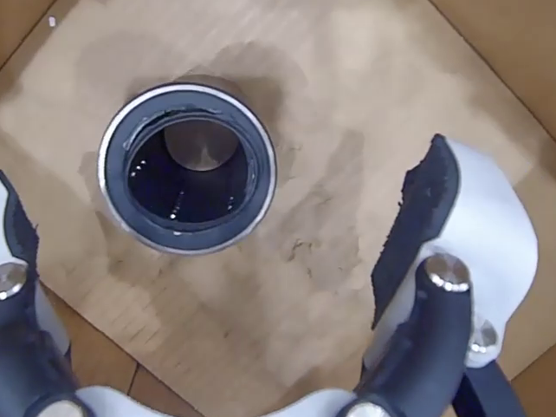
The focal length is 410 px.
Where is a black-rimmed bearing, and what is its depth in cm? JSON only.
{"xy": [184, 160], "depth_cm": 18.2}
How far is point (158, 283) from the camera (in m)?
0.20
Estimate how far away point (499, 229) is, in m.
0.08
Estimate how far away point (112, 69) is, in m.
0.18
